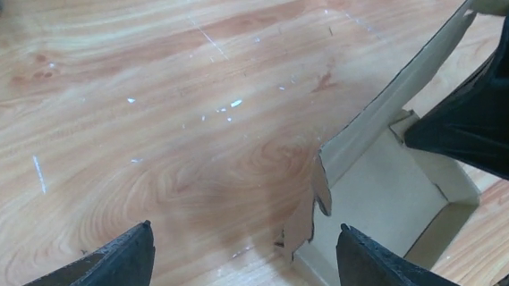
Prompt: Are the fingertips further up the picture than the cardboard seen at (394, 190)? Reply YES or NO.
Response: NO

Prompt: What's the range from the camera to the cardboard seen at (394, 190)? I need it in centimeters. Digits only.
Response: 29.4

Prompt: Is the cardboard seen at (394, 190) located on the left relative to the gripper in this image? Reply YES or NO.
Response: NO

